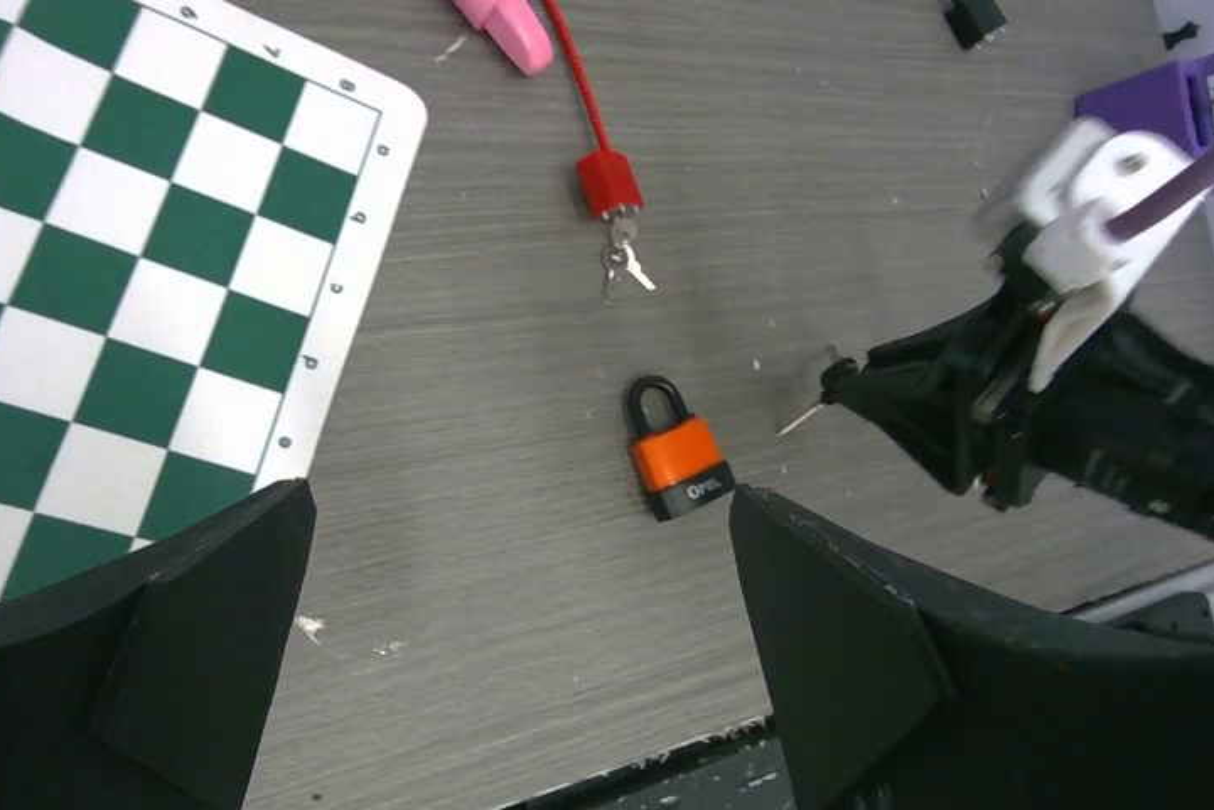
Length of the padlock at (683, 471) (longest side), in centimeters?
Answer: approximately 7.2 cm
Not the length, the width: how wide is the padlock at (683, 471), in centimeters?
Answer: approximately 4.2 cm
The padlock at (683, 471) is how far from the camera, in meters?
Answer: approximately 0.367 m
